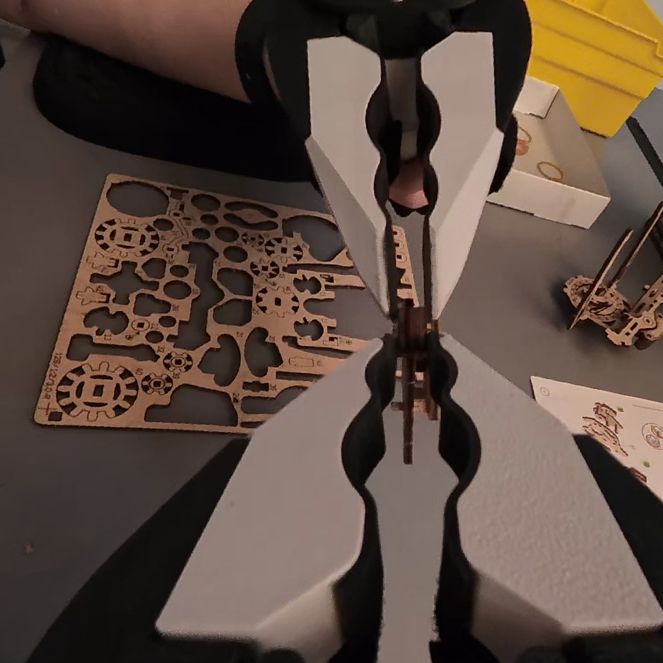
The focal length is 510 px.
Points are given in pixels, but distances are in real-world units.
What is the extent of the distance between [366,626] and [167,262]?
21.0cm

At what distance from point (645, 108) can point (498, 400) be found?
2.470 ft

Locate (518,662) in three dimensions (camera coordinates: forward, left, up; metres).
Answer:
(0.053, -0.022, -0.039)

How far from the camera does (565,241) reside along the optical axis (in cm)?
41.3

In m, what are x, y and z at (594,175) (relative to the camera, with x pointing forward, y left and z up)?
(0.436, -0.239, 0.138)

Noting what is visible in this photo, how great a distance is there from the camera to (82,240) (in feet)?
0.983

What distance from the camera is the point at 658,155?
1.892 feet

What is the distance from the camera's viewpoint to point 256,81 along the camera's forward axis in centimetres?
30.7

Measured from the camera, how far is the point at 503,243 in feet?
1.276

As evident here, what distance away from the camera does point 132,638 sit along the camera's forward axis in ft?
0.211

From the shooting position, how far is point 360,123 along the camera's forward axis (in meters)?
0.174

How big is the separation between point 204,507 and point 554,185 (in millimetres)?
403

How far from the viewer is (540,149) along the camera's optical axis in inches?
19.71

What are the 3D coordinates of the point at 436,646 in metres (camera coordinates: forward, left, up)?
(0.197, -0.045, -0.134)

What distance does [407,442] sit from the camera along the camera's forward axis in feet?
0.535
